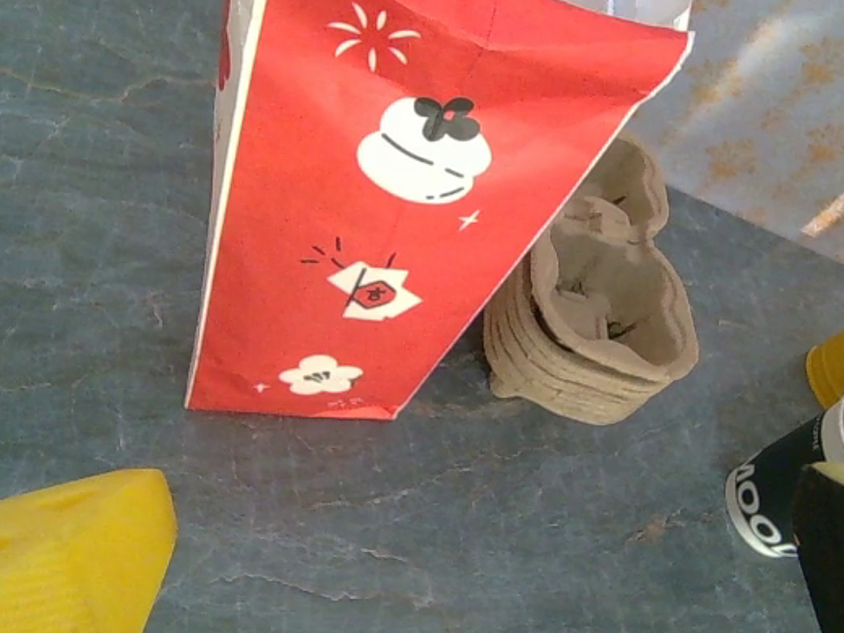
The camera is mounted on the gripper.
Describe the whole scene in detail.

A red paper bag with white and black festive drawings stands on a dark grey-blue, stone-patterned surface, with a stack of brown moulded pulp holders just to its right. A black and white cylindrical container with lettering is at the right edge, near a partly visible yellow object, and a pale sheet with an orange-brown pattern is in the upper right corner. A yellow gripper finger enters at the lower left, and a dark shape cuts into the lower right edge.

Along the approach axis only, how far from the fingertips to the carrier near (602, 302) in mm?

281 mm.

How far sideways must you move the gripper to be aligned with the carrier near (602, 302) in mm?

Right by 77 mm.

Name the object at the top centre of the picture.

A red printed paper bag

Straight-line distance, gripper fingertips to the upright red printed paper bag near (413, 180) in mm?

124 mm.

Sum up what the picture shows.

A red printed paper bag, a stack of brown pulp holders and a black and white cylindrical container are on a dark stone-patterned surface, seen from a gripper's camera.

